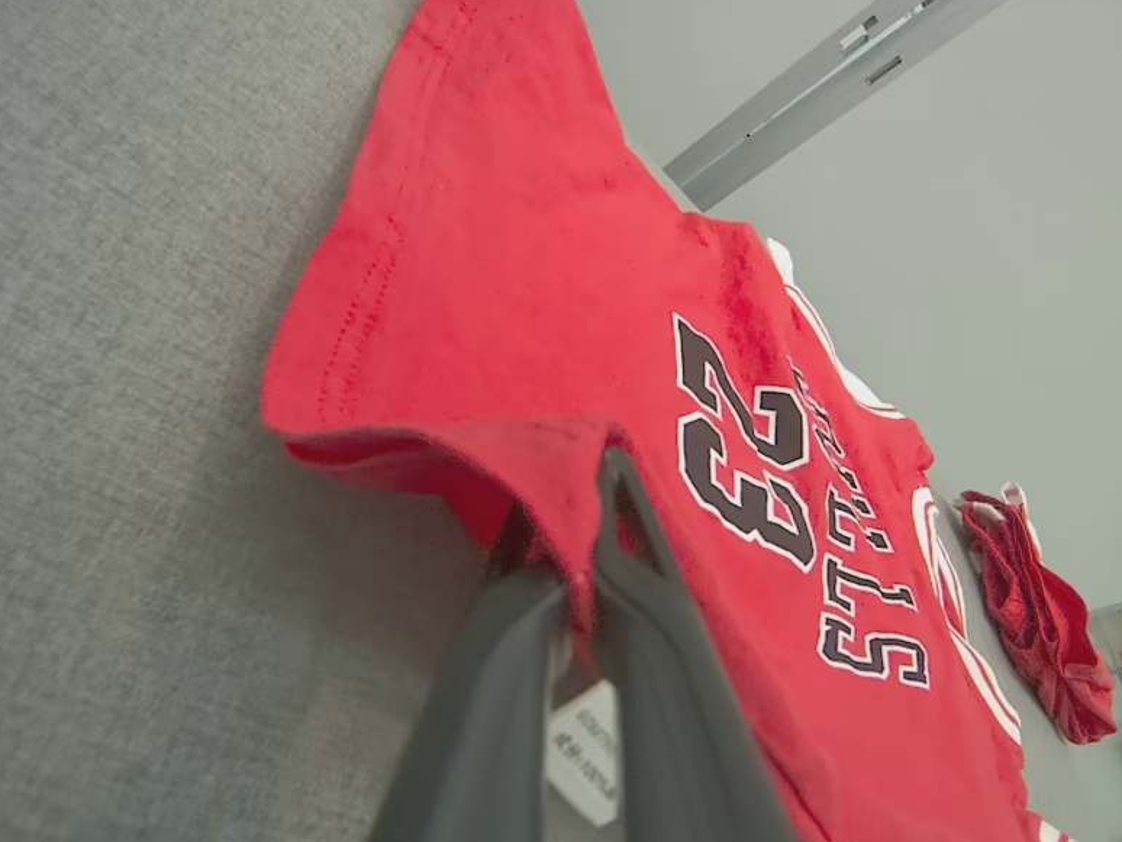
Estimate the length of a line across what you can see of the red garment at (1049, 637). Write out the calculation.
Physical size ~ 19.1 cm
Edge pixels: (988, 496), (1094, 741)
Apparent size = sqrt((1094 - 988)**2 + (741 - 496)**2) = 267 px
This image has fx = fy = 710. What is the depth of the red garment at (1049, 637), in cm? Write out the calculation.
Distance = focal length * physical size / apparent size = 710 * 19.1 / 267 = 50.8 cm
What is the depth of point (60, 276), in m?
0.123
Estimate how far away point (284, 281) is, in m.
0.158
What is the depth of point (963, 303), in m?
0.846
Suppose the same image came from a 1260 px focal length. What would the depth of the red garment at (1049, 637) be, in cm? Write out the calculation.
Distance = focal length * physical size / apparent size = 1260 * 19.1 / 267 = 90.1 cm
